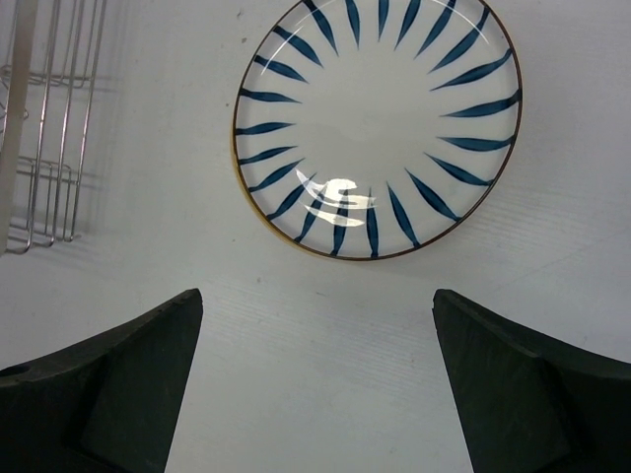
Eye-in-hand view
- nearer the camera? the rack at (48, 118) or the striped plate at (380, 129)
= striped plate
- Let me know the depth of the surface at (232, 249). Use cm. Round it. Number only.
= 38
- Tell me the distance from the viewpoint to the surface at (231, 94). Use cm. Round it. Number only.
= 38
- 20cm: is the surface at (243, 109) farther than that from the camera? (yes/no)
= yes
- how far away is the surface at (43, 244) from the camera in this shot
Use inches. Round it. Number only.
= 18
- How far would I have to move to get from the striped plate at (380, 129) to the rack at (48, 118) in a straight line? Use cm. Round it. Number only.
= 41
